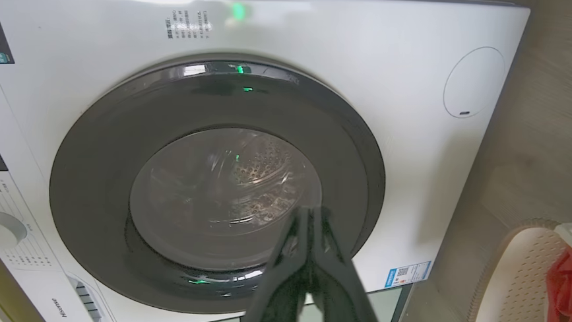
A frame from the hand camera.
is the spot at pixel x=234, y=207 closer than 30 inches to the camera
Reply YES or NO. YES.
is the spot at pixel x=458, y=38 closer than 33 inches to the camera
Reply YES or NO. YES.
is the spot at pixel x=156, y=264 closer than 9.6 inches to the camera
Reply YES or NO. NO.
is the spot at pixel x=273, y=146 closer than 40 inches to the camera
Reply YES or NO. YES.
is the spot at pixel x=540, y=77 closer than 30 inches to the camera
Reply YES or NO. YES.
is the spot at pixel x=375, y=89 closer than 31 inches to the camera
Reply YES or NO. YES.
